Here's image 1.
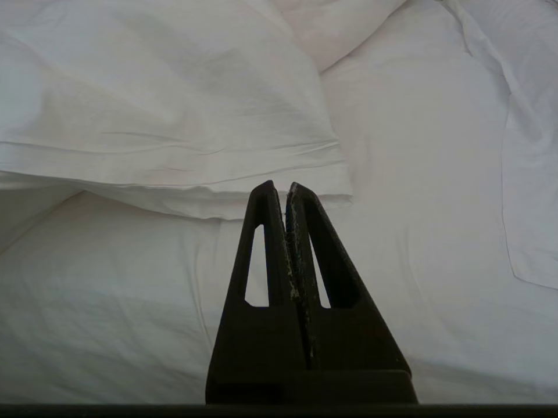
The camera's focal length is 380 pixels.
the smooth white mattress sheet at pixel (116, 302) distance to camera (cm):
33.3
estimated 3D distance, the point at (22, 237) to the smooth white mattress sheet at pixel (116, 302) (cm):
12.1
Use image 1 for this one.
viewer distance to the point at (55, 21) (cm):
33.6
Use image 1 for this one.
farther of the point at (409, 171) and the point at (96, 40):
point at (409, 171)
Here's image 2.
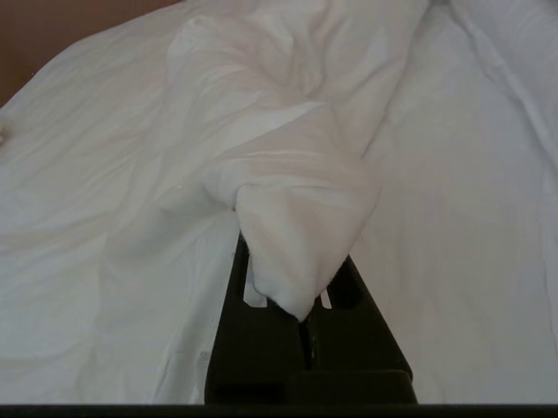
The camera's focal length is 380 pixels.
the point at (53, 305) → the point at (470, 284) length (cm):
56.6
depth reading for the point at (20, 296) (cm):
57.8
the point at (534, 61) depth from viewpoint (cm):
51.6
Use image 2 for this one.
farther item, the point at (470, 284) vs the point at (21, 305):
point at (21, 305)
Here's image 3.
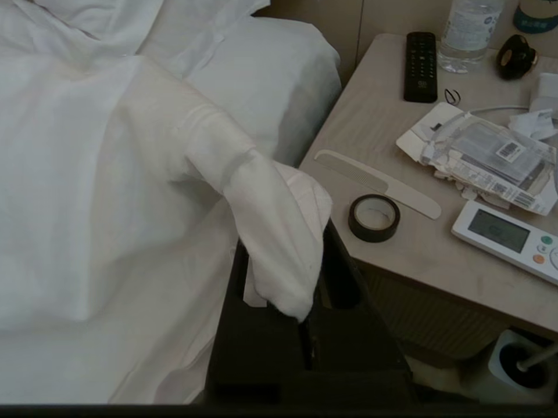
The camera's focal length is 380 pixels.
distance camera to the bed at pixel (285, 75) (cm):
52.4
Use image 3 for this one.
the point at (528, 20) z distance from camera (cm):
56.2
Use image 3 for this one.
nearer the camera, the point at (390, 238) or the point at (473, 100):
point at (390, 238)
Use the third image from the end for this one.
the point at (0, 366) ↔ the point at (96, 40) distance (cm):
33.9
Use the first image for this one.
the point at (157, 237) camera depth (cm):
35.2
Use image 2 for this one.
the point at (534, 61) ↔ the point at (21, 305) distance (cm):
82.4
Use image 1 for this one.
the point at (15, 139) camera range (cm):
23.4
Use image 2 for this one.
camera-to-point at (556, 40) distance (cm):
51.7
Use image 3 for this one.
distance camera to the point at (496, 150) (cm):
46.9
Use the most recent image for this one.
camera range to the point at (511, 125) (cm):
50.3
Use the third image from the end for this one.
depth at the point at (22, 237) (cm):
35.4
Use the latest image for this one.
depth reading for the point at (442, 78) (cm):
59.0
